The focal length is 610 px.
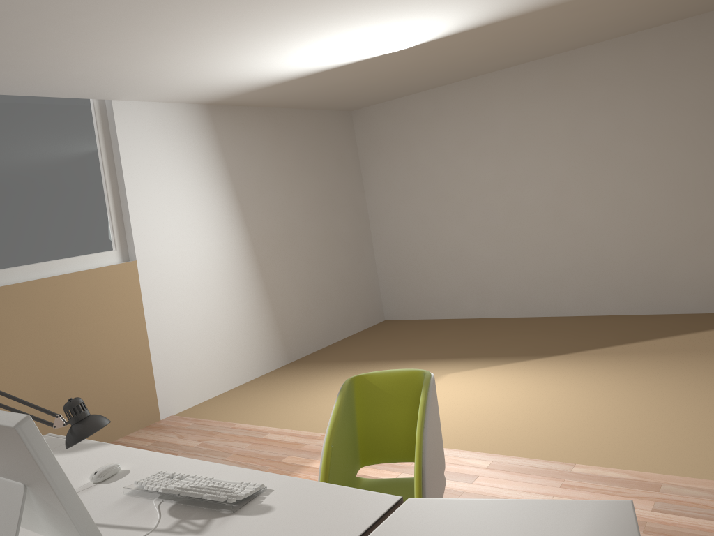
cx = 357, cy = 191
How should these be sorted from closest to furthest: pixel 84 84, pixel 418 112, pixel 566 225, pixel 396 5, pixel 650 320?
pixel 396 5 → pixel 84 84 → pixel 650 320 → pixel 566 225 → pixel 418 112

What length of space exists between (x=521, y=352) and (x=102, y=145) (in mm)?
3890

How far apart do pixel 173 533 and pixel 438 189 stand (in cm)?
569

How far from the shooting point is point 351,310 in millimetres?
7107

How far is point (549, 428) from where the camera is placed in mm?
3580

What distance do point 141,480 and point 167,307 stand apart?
336 centimetres

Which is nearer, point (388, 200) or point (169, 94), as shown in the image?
point (169, 94)

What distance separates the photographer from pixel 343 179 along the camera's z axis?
7.34 meters

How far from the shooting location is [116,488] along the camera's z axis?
1957mm

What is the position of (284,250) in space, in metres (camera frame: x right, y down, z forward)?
(-0.75, 0.61, 6.36)

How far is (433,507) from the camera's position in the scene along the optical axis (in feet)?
4.99

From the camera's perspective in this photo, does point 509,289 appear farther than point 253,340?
Yes

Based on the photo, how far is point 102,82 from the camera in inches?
174

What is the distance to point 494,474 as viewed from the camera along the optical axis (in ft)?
10.2

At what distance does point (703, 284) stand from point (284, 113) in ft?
14.5

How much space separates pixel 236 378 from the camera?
563cm

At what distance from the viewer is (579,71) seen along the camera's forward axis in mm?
6018

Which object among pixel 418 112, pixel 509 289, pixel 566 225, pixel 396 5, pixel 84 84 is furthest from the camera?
pixel 418 112

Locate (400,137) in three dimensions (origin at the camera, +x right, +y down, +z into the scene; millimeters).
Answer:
(517, -650, 7277)

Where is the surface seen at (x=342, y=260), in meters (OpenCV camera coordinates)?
(-0.17, 0.79, 7.11)

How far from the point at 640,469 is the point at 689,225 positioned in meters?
3.26

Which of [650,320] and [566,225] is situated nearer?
[650,320]

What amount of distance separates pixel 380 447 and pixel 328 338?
14.7 feet
